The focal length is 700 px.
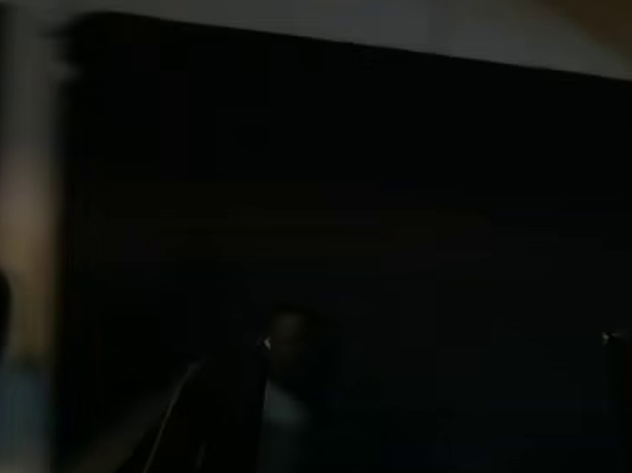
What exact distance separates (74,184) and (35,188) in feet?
0.121

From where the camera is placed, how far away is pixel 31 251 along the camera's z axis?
652 millimetres

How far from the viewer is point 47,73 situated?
2.191ft

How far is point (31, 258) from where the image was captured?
65.1 cm

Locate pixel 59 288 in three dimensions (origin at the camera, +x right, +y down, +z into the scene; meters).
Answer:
(-0.232, 0.047, 0.646)

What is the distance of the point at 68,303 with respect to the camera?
0.644 meters

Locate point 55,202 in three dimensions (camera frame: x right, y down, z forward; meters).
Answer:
(-0.237, -0.031, 0.654)

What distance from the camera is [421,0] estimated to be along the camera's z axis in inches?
25.79

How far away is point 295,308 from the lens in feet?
2.045

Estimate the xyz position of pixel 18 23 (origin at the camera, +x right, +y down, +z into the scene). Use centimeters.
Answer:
(-27.9, -20.1, 67.7)

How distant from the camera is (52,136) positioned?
66.0cm

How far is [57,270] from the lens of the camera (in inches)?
25.48

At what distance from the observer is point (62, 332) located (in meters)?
0.641
